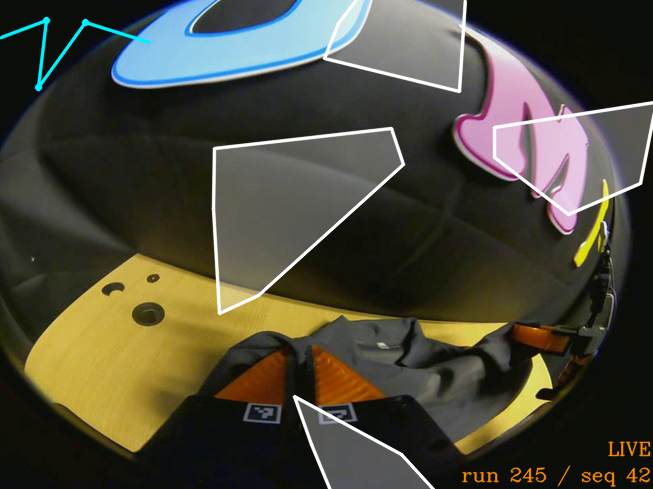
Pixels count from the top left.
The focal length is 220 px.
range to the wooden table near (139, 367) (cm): 14.9
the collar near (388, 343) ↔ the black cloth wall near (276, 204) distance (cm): 29.3
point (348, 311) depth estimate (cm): 36.6
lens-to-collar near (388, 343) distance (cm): 31.1
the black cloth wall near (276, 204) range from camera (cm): 21.6
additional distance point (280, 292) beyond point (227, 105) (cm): 19.1
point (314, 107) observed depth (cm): 15.1
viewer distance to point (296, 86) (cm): 13.6
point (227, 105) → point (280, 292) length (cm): 30.0
